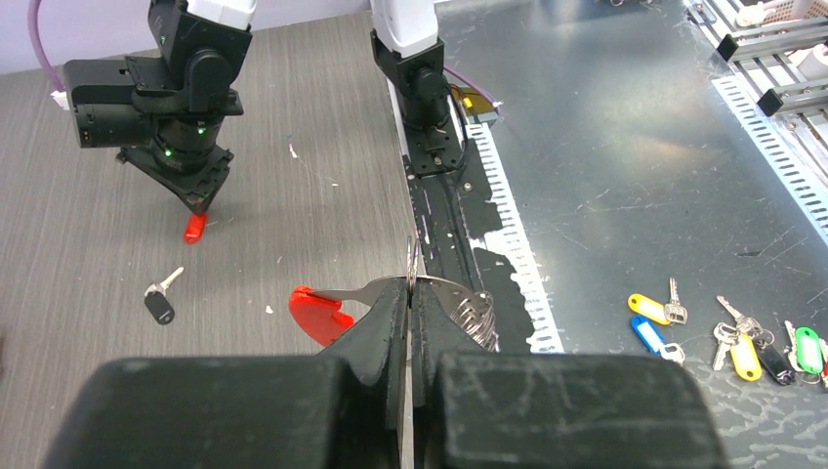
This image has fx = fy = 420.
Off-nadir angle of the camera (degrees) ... 27°
